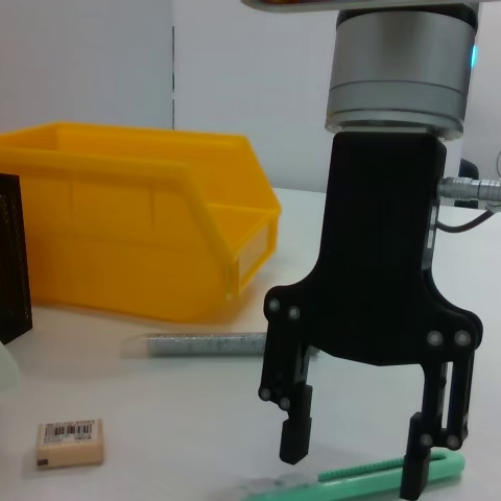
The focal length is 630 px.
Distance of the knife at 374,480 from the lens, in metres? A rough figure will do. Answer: 0.29 m
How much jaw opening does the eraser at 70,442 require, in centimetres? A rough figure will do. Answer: 2 cm
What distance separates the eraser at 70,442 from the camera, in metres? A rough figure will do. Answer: 0.31 m
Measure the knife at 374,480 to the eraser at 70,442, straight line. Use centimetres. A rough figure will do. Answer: 14 cm
